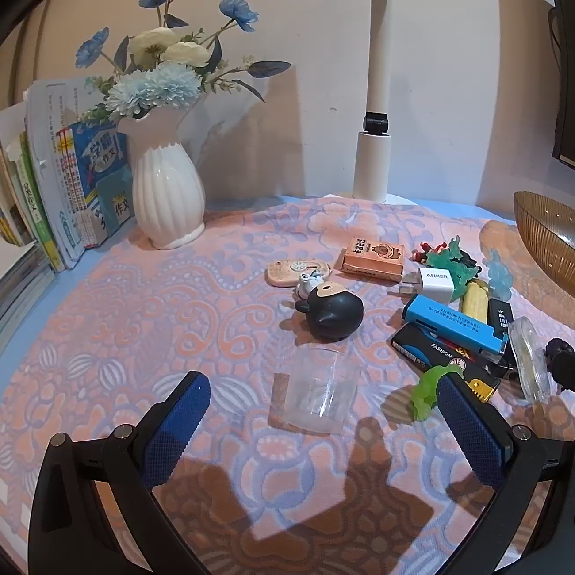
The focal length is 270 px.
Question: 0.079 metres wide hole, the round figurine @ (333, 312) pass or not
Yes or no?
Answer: Yes

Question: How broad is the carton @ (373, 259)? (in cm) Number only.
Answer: 5.5

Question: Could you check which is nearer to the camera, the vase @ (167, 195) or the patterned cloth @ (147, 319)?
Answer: patterned cloth

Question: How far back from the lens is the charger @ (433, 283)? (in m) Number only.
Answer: 0.204

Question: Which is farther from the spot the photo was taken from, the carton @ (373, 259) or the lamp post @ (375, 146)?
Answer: lamp post

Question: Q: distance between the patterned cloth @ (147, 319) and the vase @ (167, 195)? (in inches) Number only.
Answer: 5.5

